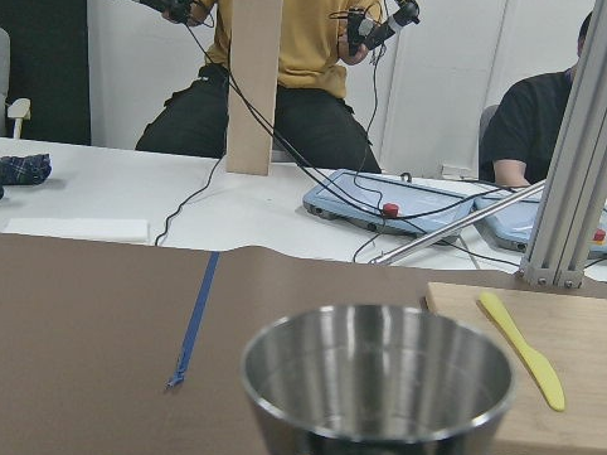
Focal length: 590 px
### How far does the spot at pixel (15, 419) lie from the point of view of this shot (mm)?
419 millimeters

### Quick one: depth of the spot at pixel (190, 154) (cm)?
142.1 centimeters

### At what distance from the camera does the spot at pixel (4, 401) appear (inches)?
17.1 inches

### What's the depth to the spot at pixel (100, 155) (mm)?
1297 millimeters

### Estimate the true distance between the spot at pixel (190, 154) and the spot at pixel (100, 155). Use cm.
21.5 centimeters

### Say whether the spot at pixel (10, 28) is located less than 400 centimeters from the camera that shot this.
yep

